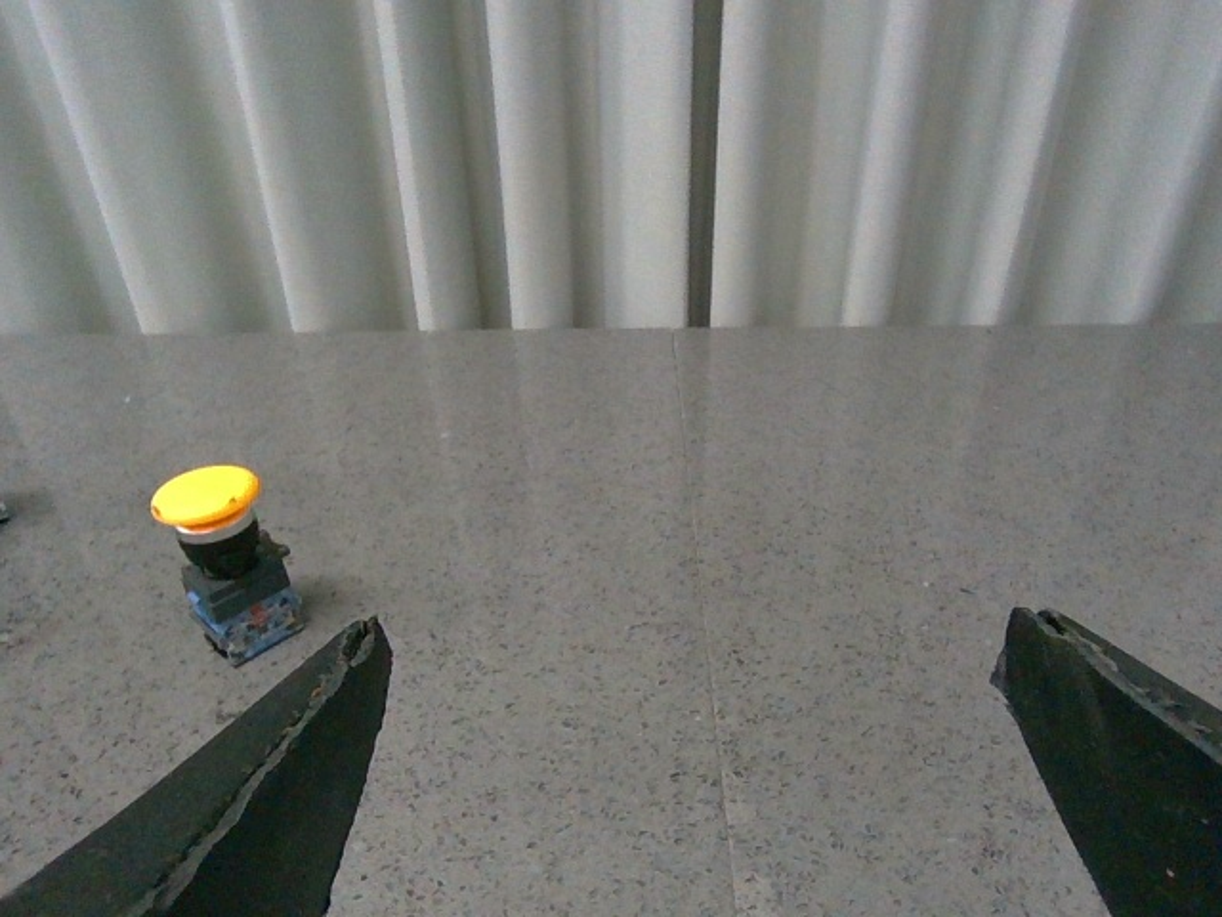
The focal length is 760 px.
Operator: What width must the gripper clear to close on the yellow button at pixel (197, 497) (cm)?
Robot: 3.8
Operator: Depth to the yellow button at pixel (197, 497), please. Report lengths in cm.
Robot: 28.7
